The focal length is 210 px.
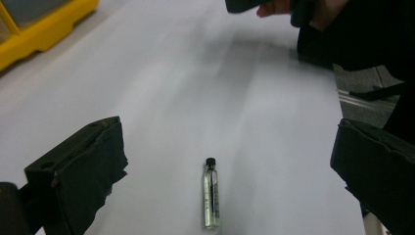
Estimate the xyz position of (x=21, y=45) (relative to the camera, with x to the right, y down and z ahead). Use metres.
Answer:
(-0.202, -0.078, 0.228)

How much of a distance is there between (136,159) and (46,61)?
0.580ft

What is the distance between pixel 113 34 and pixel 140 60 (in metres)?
0.073

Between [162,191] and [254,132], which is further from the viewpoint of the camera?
[254,132]

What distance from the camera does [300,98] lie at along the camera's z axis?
24.3 centimetres

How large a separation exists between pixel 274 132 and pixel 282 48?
0.157 metres

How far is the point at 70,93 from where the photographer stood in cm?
21.7

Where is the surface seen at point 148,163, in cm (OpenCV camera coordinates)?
(-4.9, 3.8, 17.6)

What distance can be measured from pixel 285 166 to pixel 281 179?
0.014 metres

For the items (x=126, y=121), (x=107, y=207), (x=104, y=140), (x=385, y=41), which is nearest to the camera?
(x=104, y=140)

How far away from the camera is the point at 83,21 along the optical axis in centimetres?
30.6

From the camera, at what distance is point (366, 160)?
0.076m

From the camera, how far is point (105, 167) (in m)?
0.076

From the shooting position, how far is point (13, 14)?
0.735ft

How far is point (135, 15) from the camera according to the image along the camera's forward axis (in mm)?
331

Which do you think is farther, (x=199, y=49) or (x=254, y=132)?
(x=199, y=49)

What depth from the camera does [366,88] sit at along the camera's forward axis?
1.264m
